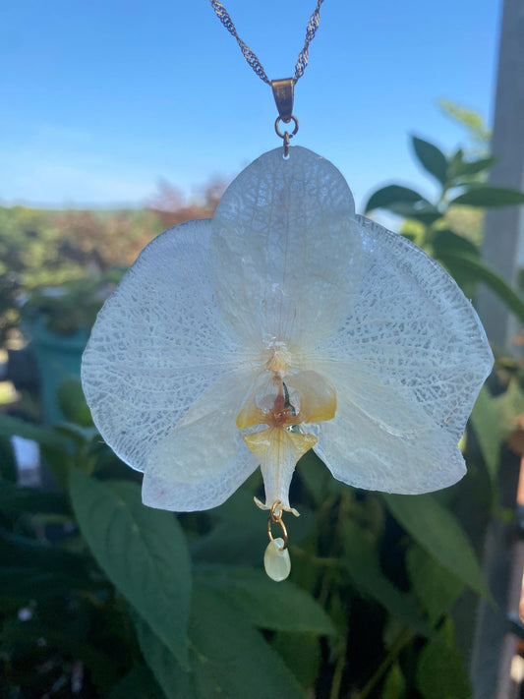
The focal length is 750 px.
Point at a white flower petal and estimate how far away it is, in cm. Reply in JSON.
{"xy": [156, 344], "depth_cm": 14.7}
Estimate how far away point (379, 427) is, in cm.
15.6
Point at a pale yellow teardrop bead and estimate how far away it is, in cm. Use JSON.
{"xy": [276, 560], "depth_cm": 14.9}
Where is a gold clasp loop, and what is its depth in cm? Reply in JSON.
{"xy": [284, 108], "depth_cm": 14.1}
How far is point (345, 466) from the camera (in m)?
0.16
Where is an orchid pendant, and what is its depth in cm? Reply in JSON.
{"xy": [283, 348], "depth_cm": 14.9}
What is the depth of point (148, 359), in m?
0.15
